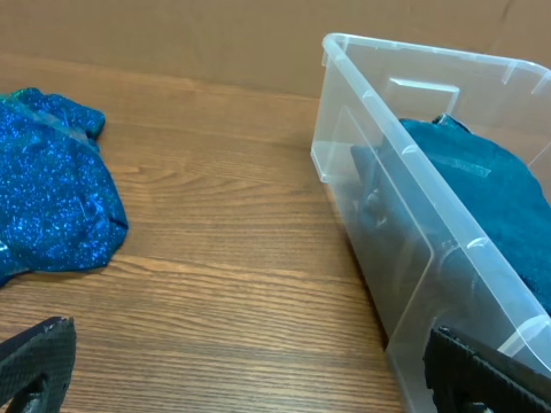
Q: In the eye-in-hand camera, how far vertically is the container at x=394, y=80 from the gripper's approach line?
A: 0.6 in up
Q: Still short of the container after the jaws advance 8.6 in straight ahead?
A. No B. Yes
A: B
Q: Should the hand be moved left or right to match up with the container?
A. right B. left
A: A
